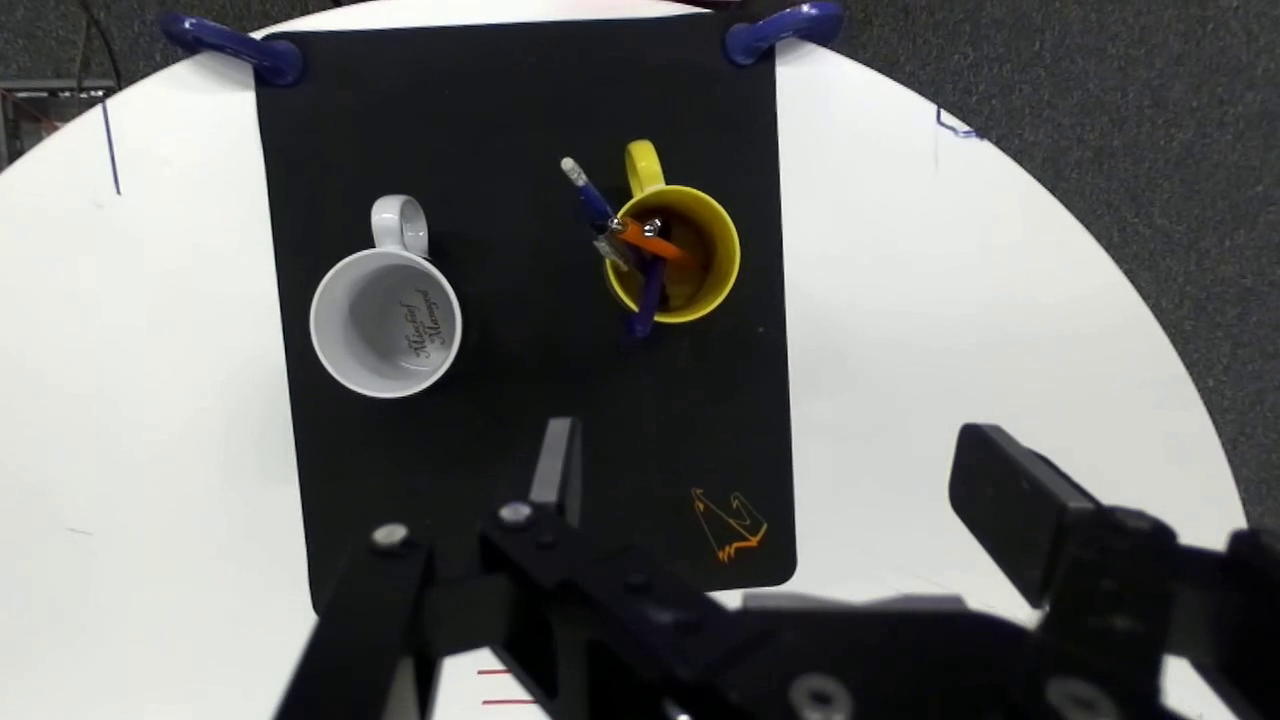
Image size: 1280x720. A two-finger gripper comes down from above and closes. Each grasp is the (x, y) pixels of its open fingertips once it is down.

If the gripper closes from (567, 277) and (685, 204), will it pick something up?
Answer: Yes

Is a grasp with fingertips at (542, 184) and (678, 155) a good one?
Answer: No

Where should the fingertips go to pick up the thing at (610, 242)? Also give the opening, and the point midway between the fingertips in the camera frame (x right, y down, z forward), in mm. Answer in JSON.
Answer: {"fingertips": [[579, 267], [683, 238]], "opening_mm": 66, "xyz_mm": [1, -65, 420]}

